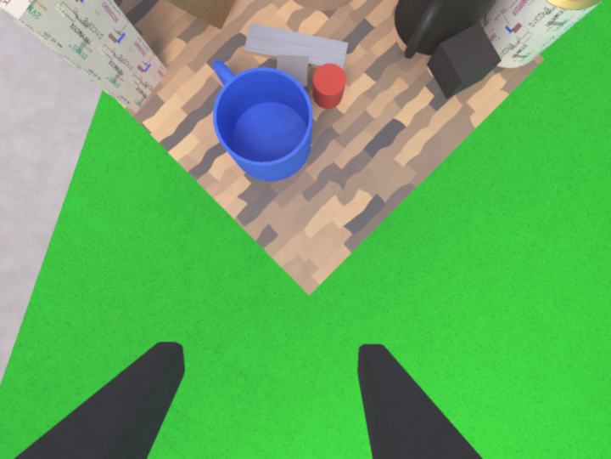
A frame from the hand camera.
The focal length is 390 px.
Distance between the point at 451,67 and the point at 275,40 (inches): 7
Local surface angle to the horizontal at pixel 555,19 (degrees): 90
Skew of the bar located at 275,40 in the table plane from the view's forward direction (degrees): 75
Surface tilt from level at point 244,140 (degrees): 0
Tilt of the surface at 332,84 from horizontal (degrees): 0
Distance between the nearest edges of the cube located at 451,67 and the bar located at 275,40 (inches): 3
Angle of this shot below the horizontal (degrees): 87
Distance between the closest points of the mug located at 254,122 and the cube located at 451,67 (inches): 6
